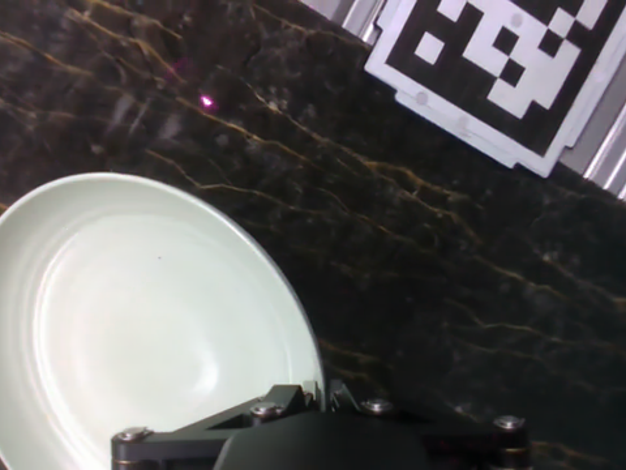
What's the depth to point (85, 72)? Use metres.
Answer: approximately 0.384 metres
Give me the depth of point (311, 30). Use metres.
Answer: approximately 0.406 metres
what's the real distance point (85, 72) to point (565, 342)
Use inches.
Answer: approximately 16.9 inches
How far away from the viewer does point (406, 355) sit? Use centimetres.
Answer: approximately 47.4 centimetres
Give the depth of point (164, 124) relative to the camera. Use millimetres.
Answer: approximately 400 millimetres
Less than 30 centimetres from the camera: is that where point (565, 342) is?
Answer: no
